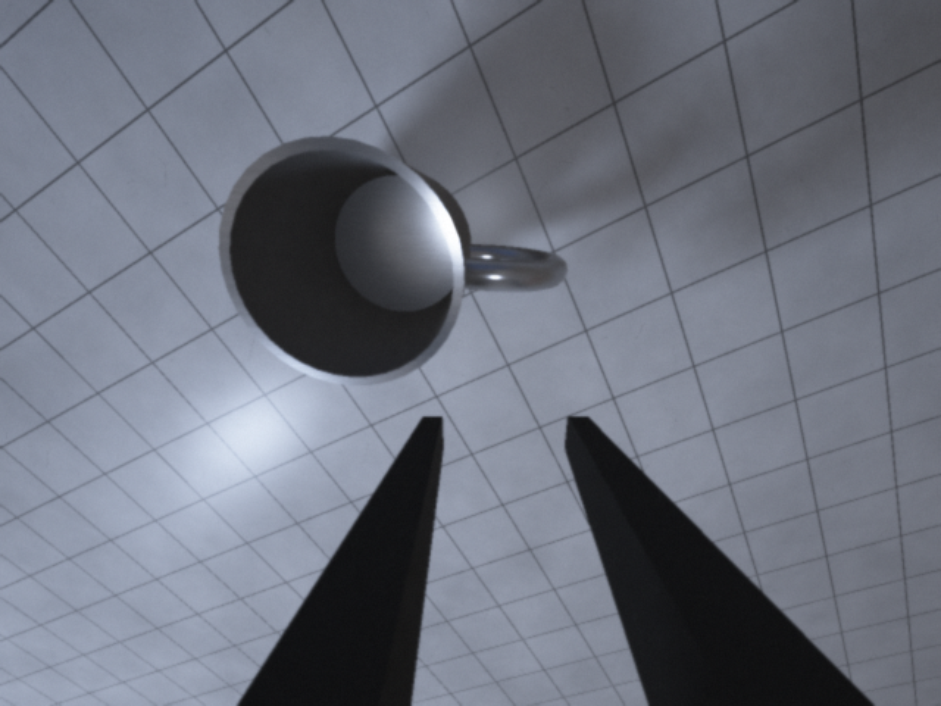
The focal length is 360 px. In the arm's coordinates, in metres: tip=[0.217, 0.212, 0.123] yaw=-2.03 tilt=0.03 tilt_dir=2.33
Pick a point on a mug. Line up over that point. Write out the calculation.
Mug: pixel (358, 261)
Going straight down, the gripper lands at: (497, 358)
Error right in the image ≈ -0.070 m
Error up in the image ≈ 0.054 m
Image right, in the arm's axes = (cos(yaw), sin(yaw)) = (cos(-2.03), sin(-2.03)) = (-0.443, -0.896)
Image up, in the arm's axes = (-sin(yaw), cos(yaw)) = (0.896, -0.443)
Move = error right * image right + error up * image up = -0.070 * (-0.443, -0.896) + 0.054 * (0.896, -0.443) = (0.079, 0.039) m
Target = tip + move = (0.217, 0.212) + (0.079, 0.039) = (0.296, 0.251) m
Distance to move = sqrt(0.079^2 + 0.039^2) = 0.088 m
Lined up before the move (within 0.02 m)? 0.088 >= 0.02, so no
